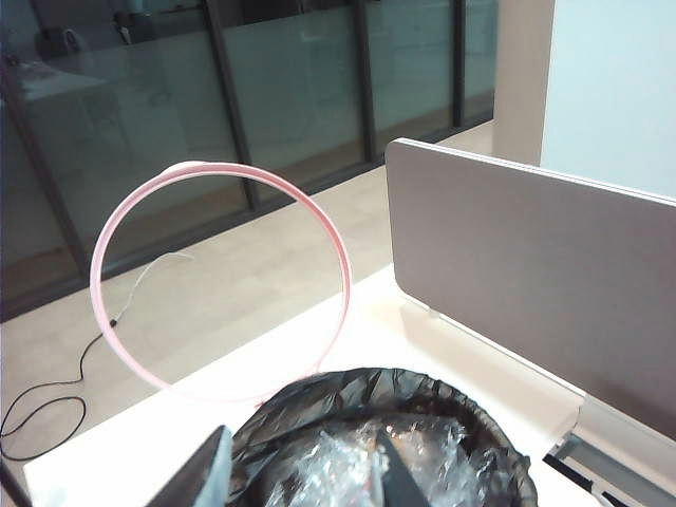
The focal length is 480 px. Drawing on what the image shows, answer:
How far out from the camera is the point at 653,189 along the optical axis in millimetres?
1879

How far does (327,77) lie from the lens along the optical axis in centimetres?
328.6

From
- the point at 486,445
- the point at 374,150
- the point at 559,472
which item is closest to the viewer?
the point at 486,445

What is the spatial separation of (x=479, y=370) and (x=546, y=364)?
108 mm

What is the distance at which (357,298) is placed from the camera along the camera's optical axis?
1018mm

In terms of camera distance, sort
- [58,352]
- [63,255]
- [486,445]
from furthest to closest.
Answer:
[63,255]
[58,352]
[486,445]

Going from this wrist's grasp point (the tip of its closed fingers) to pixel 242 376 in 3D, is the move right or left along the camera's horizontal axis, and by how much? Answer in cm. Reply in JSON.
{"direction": "left", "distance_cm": 17.1}

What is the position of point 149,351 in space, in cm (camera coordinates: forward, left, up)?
(215.3, 86.9, -44.3)

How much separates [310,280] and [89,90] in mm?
1496

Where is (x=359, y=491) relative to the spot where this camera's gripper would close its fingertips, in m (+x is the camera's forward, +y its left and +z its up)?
(0.261, -0.020, -0.140)

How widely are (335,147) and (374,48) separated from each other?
742mm

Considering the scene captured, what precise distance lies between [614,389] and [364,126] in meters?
3.145

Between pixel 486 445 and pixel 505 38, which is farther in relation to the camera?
pixel 505 38

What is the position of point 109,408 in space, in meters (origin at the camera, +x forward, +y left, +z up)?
(1.868, 0.908, -0.604)

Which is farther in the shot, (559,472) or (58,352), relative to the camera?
(58,352)

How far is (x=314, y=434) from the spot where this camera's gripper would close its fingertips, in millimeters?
324

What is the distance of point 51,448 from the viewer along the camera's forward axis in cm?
172.7

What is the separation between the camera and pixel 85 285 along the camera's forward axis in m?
2.681

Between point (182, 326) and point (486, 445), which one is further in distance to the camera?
point (182, 326)

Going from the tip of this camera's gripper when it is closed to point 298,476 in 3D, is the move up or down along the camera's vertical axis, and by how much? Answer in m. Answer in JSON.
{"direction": "down", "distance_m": 0.134}

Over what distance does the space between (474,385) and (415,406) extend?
1.282ft

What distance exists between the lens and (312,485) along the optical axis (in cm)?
36.1

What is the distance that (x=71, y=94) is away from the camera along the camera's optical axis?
2439mm

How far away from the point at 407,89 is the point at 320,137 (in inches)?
33.82

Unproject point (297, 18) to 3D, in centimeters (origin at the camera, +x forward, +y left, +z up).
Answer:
(302.3, 29.3, 146.3)

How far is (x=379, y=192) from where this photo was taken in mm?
3381

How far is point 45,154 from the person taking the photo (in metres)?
2.441
